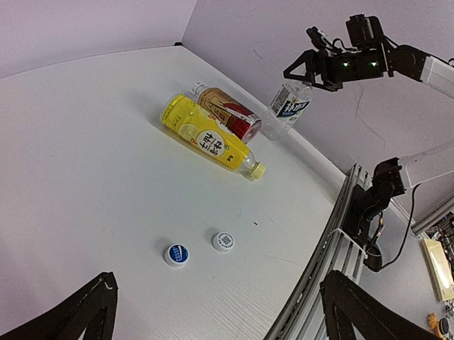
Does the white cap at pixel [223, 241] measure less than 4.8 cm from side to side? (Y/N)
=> Y
